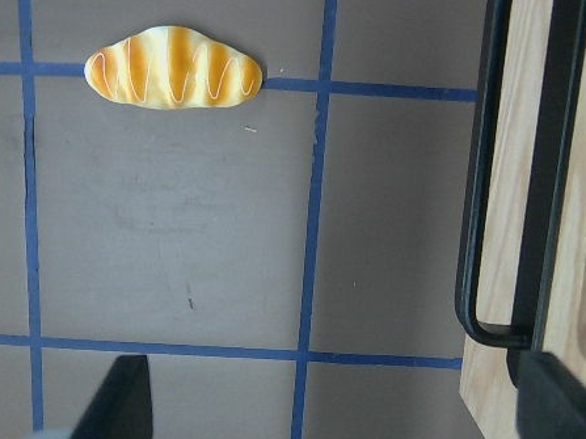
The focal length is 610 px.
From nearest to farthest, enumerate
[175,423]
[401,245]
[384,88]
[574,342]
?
[574,342]
[384,88]
[401,245]
[175,423]

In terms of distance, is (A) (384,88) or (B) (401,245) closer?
(A) (384,88)

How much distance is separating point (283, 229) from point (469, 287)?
254 millimetres

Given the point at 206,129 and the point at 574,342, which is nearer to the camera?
the point at 574,342

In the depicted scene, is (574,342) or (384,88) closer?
(574,342)

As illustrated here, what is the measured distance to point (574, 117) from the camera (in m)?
0.232

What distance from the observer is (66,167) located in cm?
49.2

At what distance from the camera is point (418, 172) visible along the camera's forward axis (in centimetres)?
49.6

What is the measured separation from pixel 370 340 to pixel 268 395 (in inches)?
4.07

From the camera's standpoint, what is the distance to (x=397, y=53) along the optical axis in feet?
1.552

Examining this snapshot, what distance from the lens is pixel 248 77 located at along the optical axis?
1.493 ft

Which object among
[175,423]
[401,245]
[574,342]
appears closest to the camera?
[574,342]

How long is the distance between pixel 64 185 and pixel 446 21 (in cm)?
32.7

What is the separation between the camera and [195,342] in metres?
0.531

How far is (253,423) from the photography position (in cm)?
55.1

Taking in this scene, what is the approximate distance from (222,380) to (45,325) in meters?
0.159

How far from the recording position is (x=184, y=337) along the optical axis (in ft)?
1.736

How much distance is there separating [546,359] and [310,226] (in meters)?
0.374

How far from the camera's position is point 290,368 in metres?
0.538

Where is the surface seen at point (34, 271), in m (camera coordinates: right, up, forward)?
(-0.217, -0.044, 0.513)

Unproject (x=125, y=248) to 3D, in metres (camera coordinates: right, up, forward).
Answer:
(-0.139, -0.024, 0.509)

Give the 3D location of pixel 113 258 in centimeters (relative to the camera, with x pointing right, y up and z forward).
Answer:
(-15.0, -3.3, 51.1)

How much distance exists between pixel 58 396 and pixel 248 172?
0.264 metres
